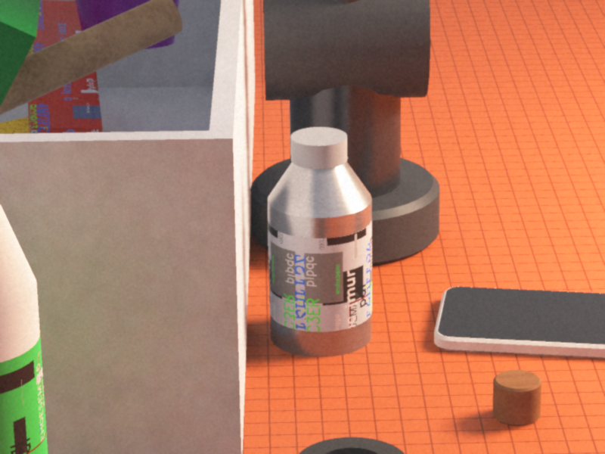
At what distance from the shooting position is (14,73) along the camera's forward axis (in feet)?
3.992

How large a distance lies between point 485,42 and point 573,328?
21.99 inches

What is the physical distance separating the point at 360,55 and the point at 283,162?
0.129 meters

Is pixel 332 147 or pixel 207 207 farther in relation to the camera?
pixel 332 147

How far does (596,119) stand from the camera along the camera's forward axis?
1515 mm

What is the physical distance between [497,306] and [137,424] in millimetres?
256

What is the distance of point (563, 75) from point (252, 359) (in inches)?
21.15

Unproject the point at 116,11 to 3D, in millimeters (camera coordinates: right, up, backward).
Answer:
(-120, 139, -1388)

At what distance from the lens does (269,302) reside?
1175 millimetres

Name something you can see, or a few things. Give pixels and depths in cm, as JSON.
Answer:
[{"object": "cylinder", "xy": [516, 397], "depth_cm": 107.3}]

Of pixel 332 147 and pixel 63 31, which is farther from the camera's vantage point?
pixel 63 31

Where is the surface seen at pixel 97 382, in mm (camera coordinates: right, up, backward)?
(-98, -74, -1023)

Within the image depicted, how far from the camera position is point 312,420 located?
1.089 metres

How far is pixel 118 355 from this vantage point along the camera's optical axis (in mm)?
1018

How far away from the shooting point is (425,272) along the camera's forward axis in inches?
49.82

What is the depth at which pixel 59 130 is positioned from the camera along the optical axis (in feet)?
4.363

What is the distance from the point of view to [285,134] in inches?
58.87
